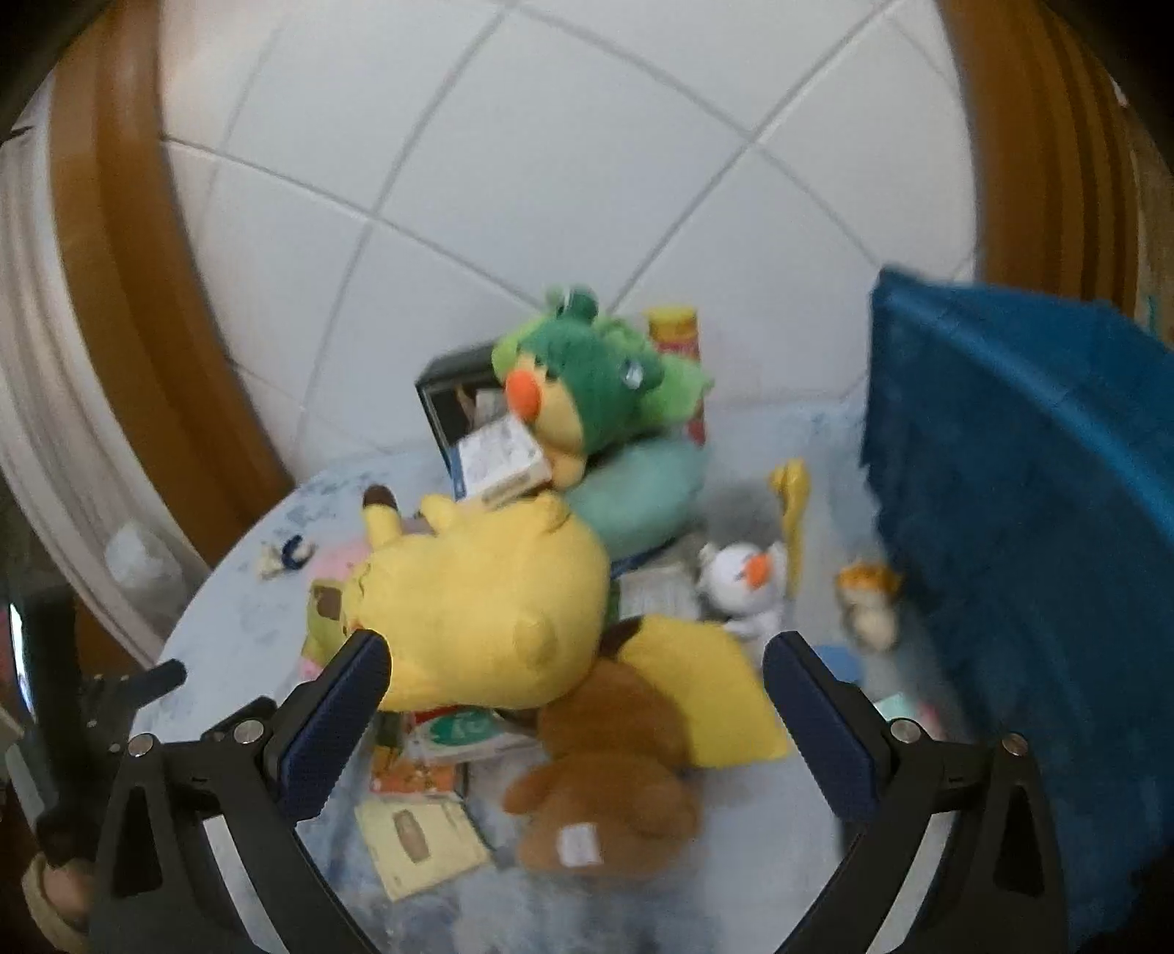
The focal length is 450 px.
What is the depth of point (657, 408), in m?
0.41
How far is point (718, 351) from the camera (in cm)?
67.4
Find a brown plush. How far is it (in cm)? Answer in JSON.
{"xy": [609, 778], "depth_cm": 21.8}
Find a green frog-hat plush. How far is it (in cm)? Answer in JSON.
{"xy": [594, 382], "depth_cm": 33.3}
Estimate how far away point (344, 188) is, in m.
0.53
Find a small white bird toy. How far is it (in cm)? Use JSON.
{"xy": [741, 588], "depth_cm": 28.7}
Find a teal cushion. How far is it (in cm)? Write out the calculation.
Pixel: (638, 500)
Edge pixels: (617, 452), (679, 535)
Apparent size = sqrt((679 - 617)^2 + (535 - 452)^2) = 104 px
Actual size: about 9.7 cm
Depth = focal length * actual size / apparent size = 450 * 9.7 / 104 = 42.0 cm
